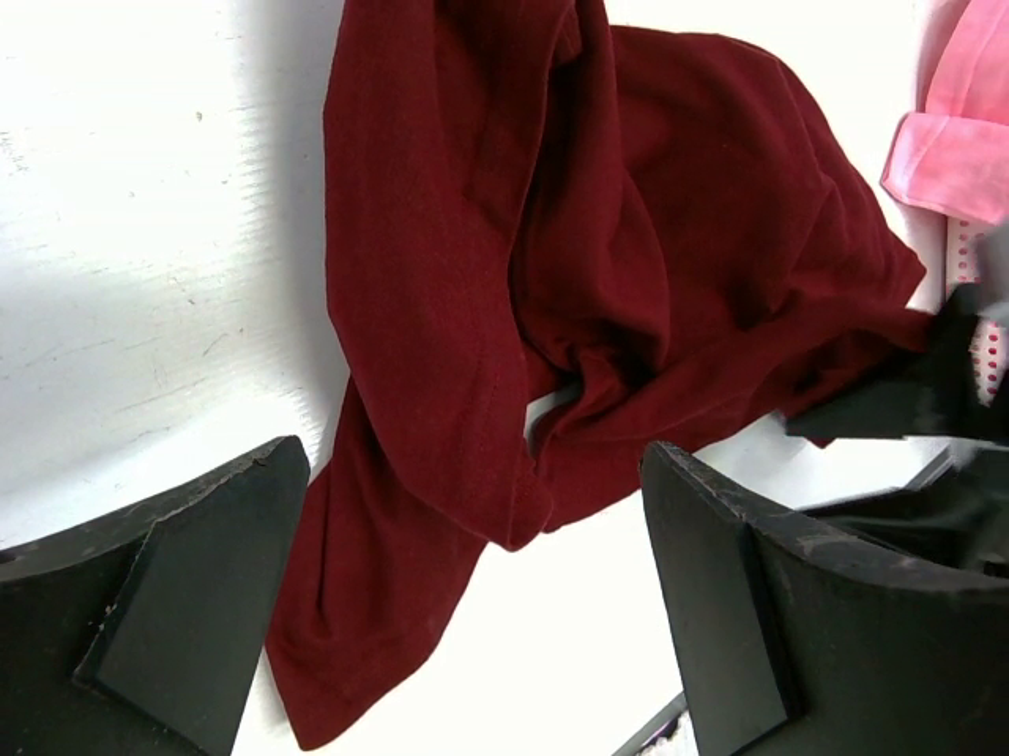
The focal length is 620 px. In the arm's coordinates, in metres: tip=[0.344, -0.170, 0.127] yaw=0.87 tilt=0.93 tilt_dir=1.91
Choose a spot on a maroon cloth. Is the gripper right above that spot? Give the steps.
Maroon cloth: at (628, 213)
Going straight down, the gripper lands at: (359, 412)
Error right in the picture ≈ 0.111 m
Error up in the picture ≈ 0.073 m
Picture right, in the arm's axes = (cos(yaw), sin(yaw)) = (cos(0.87), sin(0.87)) = (0.645, 0.764)
Picture up, in the arm's axes = (-sin(yaw), cos(yaw)) = (-0.764, 0.645)
Move = error right × picture right + error up × picture up = 0.111 × (0.645, 0.764) + 0.073 × (-0.764, 0.645) = (0.016, 0.132) m
Target = tip + move = (0.344, -0.170) + (0.016, 0.132) = (0.360, -0.038) m
Distance to move = √(0.016² + 0.132²) = 0.133 m
Lined up (within 0.02 m)? 0.133 ≥ 0.02, so no
